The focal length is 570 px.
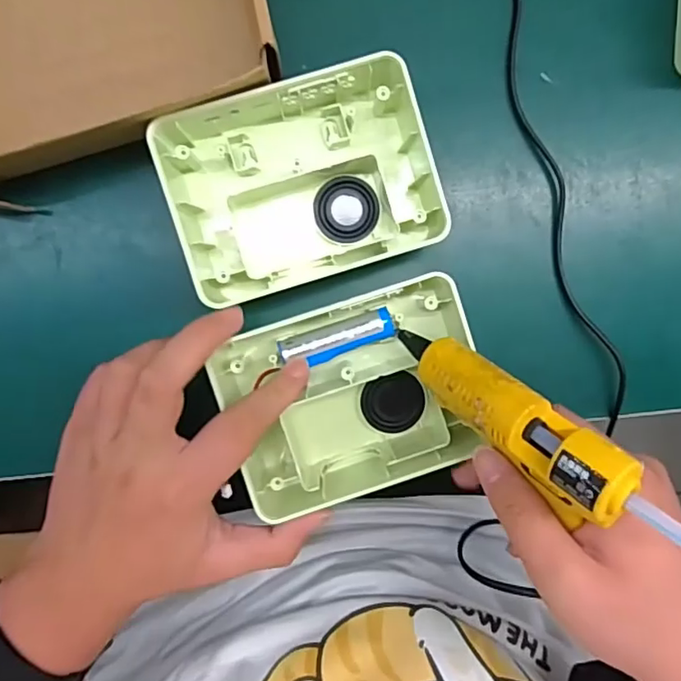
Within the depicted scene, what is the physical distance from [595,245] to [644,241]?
0.106ft

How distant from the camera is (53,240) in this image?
34.5 centimetres

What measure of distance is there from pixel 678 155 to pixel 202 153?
29.7 centimetres

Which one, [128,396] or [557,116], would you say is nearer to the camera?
[128,396]

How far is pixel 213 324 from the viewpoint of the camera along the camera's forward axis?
0.294 m

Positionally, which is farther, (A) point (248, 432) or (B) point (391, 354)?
(B) point (391, 354)

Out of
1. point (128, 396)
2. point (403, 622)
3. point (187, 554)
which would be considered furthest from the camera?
point (403, 622)

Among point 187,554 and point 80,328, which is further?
point 80,328

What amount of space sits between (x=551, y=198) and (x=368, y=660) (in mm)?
291

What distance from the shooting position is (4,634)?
295mm

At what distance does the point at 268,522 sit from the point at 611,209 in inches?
11.05

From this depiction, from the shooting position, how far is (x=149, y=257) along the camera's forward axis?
34.7cm

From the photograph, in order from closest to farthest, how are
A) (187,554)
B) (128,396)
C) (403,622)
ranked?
(128,396), (187,554), (403,622)

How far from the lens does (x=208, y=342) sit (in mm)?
289

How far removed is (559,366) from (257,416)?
19.8cm

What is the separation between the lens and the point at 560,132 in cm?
34.3

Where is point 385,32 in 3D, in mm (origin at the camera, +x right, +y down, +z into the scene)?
(28, -188, 338)

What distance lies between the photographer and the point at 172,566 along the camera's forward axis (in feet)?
1.002

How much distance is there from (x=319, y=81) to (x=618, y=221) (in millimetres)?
205

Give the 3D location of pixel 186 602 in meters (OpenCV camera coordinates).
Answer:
(-0.109, 0.186, 0.420)

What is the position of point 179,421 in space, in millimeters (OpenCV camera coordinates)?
(-81, 41, 295)

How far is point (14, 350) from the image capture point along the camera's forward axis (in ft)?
1.142

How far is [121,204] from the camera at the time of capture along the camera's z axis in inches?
13.60
